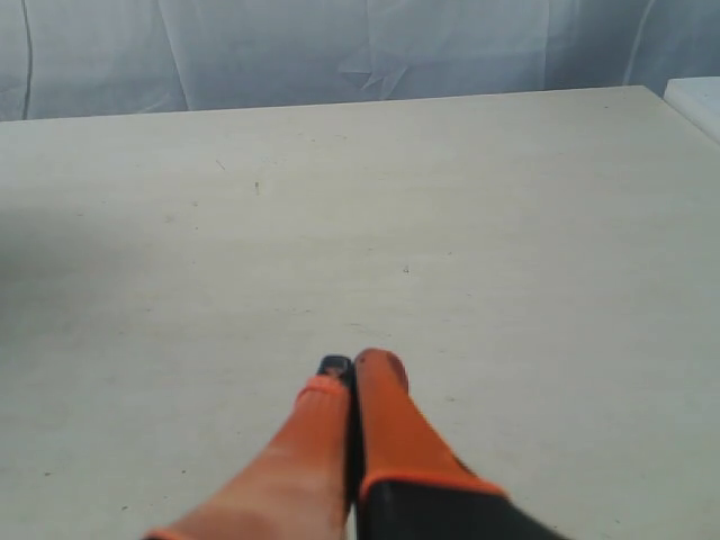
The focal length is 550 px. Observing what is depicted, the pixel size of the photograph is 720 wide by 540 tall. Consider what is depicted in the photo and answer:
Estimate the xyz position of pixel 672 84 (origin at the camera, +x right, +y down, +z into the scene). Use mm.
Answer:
(357, -184, 637)

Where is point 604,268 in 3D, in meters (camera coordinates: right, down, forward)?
(0.181, 0.016, 0.411)

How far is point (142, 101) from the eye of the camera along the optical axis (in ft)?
2.383

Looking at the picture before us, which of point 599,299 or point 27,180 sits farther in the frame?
point 27,180

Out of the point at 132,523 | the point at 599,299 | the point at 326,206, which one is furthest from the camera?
the point at 326,206

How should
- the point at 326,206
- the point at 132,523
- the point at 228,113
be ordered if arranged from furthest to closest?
the point at 228,113
the point at 326,206
the point at 132,523

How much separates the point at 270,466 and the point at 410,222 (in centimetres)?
40.3

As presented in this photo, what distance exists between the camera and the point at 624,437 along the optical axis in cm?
30.2

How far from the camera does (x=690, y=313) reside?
0.371 m

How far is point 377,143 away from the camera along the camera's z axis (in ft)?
1.928

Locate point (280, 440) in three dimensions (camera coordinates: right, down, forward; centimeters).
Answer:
(-1.1, 2.8, 8.1)

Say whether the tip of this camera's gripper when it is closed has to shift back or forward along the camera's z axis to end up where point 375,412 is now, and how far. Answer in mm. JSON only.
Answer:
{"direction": "back", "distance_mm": 31}

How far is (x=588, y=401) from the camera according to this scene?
0.321 metres

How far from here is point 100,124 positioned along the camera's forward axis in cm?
66.2

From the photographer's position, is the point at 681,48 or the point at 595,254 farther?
the point at 681,48

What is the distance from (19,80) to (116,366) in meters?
0.531

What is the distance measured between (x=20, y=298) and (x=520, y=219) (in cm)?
39.5

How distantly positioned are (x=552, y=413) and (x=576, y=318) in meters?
0.081

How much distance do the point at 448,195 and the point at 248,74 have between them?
0.347m

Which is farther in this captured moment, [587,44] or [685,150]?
[587,44]

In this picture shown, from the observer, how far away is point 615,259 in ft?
1.373

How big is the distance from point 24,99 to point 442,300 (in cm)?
63.7

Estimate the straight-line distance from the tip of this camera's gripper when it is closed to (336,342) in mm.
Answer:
248

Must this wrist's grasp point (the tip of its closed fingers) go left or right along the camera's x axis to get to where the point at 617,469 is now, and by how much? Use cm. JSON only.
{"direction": "right", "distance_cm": 13.3}

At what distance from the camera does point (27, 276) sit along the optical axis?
43.9cm

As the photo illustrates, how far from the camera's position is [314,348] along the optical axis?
1.193 ft

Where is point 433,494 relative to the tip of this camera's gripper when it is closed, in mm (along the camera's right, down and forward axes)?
(10, -2, -52)
